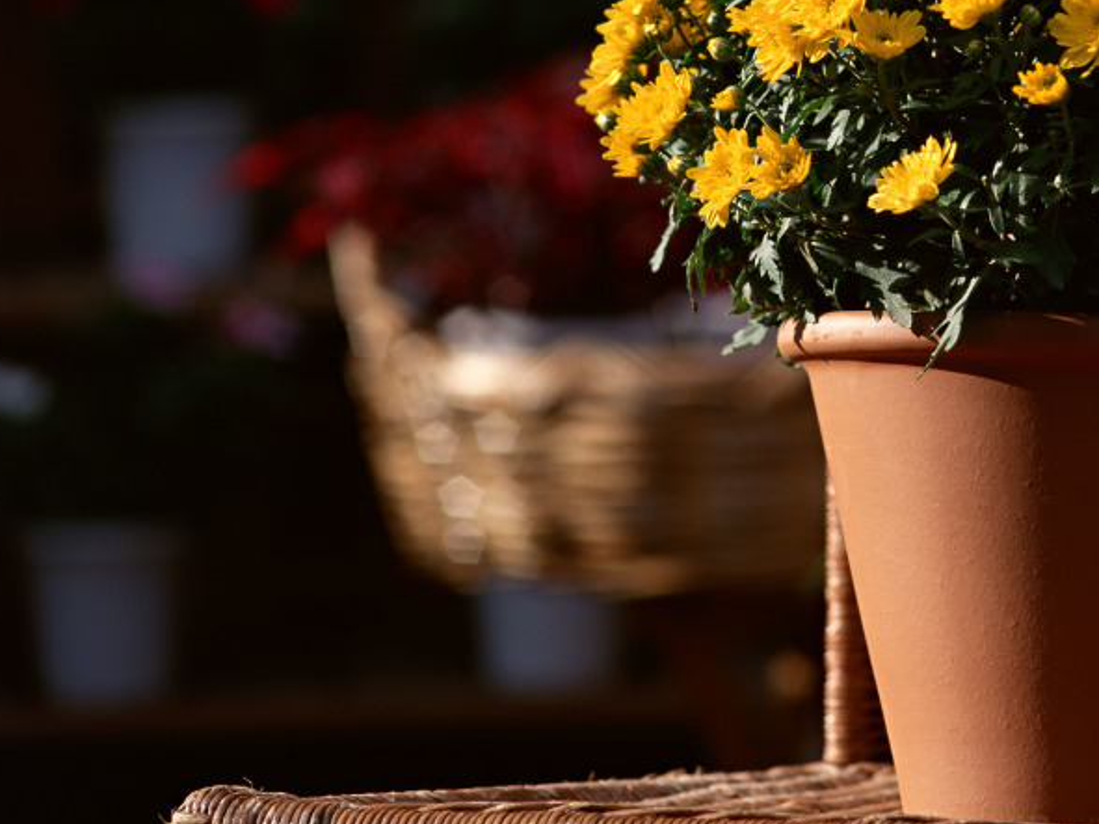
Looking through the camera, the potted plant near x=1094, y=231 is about three feet away.
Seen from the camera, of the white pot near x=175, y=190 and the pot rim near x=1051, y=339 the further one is the white pot.
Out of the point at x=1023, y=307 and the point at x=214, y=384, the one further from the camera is the point at x=214, y=384.
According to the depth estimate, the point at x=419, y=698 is eight feet from the camera.
